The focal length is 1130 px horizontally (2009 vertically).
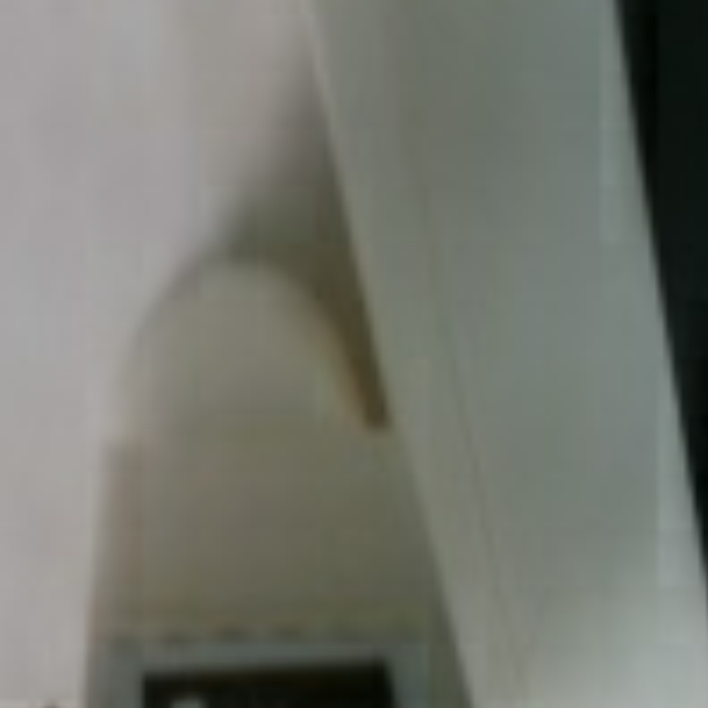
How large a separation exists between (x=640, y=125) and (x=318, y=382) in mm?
44

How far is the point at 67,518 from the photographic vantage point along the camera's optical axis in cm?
14.3

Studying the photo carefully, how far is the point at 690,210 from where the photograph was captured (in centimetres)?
14.8

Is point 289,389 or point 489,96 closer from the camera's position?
point 489,96

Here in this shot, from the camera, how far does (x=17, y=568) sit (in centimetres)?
14.3

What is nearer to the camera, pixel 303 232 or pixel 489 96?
pixel 489 96

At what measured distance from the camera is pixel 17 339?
0.449 feet

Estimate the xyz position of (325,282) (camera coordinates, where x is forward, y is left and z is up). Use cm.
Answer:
(14.2, 0.4, 0.5)

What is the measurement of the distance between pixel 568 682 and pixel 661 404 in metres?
0.020

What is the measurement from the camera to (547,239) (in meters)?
0.117

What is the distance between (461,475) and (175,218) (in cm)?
4.0

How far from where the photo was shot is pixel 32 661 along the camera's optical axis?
146 millimetres

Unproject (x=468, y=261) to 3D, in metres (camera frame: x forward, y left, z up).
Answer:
(0.117, -0.011, 0.005)

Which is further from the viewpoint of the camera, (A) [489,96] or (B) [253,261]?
(B) [253,261]

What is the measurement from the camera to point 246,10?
13.3 centimetres

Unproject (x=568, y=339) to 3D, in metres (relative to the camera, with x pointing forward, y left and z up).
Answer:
(0.120, -0.022, 0.001)

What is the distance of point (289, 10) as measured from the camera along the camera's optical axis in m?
0.134

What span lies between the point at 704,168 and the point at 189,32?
6.5 cm

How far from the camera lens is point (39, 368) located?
5.44 inches

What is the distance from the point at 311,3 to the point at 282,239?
17 mm

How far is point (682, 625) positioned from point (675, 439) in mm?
12
